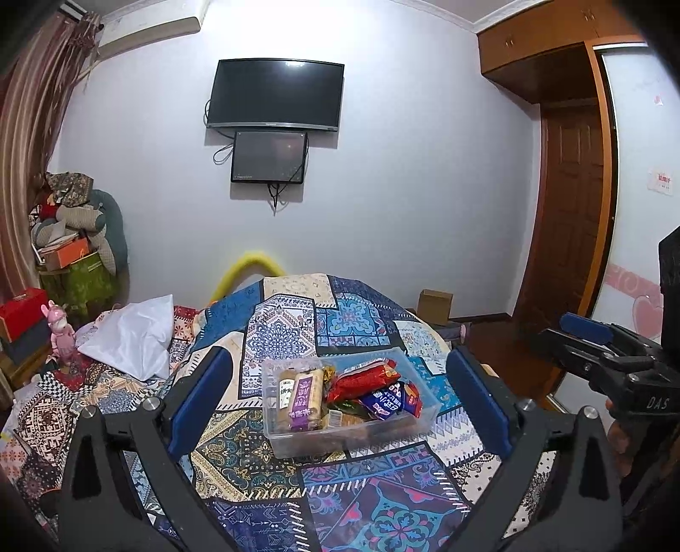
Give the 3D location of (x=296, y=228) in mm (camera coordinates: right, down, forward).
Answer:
(-253, -261, 1472)

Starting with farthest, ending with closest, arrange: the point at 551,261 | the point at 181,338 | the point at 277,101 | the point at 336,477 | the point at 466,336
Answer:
1. the point at 551,261
2. the point at 466,336
3. the point at 277,101
4. the point at 181,338
5. the point at 336,477

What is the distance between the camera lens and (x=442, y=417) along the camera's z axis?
390 millimetres

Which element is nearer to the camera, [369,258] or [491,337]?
[369,258]

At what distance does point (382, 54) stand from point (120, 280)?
2.200m

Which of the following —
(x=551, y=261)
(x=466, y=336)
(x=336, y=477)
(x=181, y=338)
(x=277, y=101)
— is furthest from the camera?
(x=551, y=261)

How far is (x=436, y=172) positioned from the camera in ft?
5.015

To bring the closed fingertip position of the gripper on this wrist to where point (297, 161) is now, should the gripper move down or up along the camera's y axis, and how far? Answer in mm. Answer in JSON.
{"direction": "up", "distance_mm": 625}

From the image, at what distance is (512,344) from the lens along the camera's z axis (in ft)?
5.705

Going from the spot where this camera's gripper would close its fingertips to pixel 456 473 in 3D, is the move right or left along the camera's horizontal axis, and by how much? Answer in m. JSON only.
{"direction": "right", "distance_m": 0.167}

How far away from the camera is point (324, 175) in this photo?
1.403 m

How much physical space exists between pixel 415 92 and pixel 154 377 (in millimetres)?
1959

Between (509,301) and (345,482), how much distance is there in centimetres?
236.3

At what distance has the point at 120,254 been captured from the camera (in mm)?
1153

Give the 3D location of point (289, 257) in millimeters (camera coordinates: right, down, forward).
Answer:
(-302, -101, 1517)

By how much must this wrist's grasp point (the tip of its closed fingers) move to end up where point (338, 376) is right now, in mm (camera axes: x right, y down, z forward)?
(-4, 126, 259)

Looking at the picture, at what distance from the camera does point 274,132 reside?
1.195 m

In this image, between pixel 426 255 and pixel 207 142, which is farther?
pixel 426 255

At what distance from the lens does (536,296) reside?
1739 millimetres

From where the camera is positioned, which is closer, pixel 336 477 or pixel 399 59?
pixel 336 477

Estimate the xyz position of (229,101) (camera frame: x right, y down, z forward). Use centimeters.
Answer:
(-59.6, -92.1, 108.0)

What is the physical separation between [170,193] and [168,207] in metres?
0.081

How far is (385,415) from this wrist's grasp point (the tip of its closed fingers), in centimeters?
24.2

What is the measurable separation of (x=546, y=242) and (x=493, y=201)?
595 millimetres

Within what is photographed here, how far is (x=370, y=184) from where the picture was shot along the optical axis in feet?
4.829

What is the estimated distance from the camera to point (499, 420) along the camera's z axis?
0.211ft

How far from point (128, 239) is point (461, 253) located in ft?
7.472
